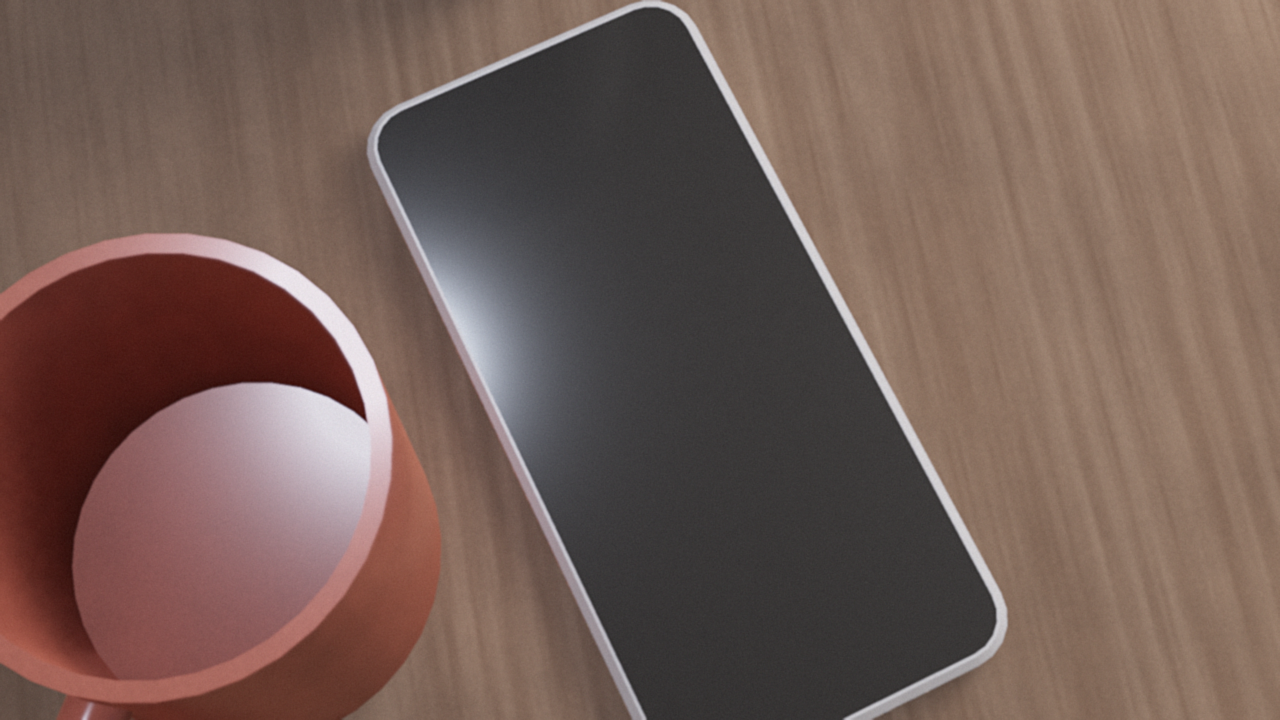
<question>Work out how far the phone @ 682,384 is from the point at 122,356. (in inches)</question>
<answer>3.9 in</answer>
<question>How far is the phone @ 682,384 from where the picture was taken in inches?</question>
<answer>13.4 in</answer>
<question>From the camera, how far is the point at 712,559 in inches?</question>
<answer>13.1 in</answer>
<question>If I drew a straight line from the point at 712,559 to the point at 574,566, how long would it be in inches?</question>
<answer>1.0 in</answer>
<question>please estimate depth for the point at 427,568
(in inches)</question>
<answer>12.6 in</answer>
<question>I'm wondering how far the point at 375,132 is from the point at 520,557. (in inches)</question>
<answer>3.4 in</answer>
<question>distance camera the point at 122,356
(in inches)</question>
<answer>12.3 in</answer>
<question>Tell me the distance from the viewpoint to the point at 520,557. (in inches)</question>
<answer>13.4 in</answer>
